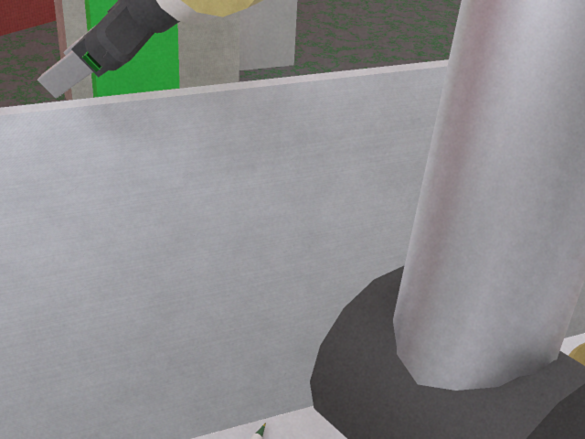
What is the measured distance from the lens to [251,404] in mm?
1045

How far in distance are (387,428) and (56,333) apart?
2.069 feet

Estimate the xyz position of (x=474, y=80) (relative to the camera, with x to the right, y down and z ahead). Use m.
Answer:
(0.061, -0.046, 0.252)

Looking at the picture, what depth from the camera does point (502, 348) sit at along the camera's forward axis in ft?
0.926

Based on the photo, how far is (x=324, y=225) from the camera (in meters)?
0.937

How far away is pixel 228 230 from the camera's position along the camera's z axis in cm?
88.2

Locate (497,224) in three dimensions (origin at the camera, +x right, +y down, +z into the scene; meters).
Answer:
(0.071, 0.002, 0.261)

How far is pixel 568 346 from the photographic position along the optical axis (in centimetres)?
64.6

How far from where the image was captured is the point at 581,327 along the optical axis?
4.160 ft

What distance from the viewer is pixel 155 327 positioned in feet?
2.988

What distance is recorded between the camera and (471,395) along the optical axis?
0.291m

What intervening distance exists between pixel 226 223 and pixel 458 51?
0.633m

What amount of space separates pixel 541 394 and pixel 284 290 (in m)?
0.689

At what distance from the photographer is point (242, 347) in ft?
3.228

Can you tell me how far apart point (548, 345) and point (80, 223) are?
23.94 inches

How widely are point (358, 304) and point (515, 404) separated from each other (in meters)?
0.081

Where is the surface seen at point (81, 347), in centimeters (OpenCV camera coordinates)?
(-25.0, 15.1, 88.1)

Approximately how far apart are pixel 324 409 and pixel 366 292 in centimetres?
5.8
